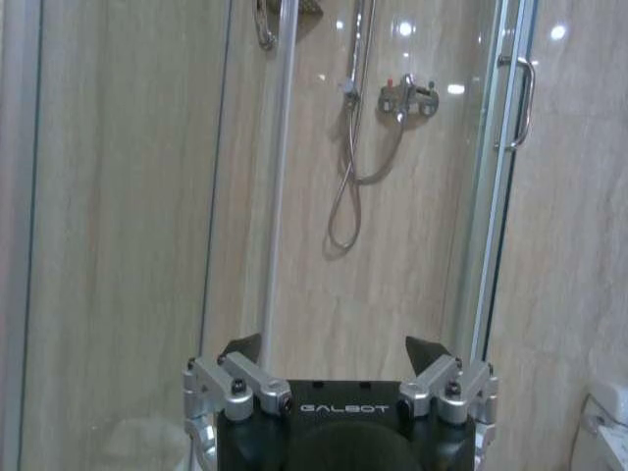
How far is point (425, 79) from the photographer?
1.143m

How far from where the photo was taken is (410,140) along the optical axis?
3.792 ft

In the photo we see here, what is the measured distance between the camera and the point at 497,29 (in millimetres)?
1014

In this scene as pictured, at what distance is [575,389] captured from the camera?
1034 mm

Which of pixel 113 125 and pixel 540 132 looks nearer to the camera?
pixel 113 125

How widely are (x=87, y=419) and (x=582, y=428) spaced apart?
53.81 inches

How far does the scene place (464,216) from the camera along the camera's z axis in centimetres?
110.1

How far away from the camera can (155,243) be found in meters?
0.831

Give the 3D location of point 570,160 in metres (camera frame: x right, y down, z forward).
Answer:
(0.811, -0.192, 1.031)

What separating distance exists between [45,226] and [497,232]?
90.6 centimetres

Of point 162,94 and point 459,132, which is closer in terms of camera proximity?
point 162,94

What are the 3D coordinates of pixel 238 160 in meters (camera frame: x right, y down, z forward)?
(-0.299, -0.219, 1.178)

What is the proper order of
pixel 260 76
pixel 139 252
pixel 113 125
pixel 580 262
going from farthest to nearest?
pixel 260 76
pixel 580 262
pixel 139 252
pixel 113 125

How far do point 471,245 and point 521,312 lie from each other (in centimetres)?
24.4

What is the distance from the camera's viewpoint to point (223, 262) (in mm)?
1150

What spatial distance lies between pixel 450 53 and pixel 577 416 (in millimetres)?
998

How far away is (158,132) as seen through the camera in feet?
2.629

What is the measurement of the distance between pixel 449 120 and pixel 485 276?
1.832 feet

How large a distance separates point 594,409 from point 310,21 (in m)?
1.361

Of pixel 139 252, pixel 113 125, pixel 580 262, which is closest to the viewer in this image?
pixel 113 125

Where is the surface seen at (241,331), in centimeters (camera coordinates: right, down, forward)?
(-32.3, 28.4, 131.9)

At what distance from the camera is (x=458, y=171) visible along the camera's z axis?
1.115 meters

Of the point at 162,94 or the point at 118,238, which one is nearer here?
the point at 118,238
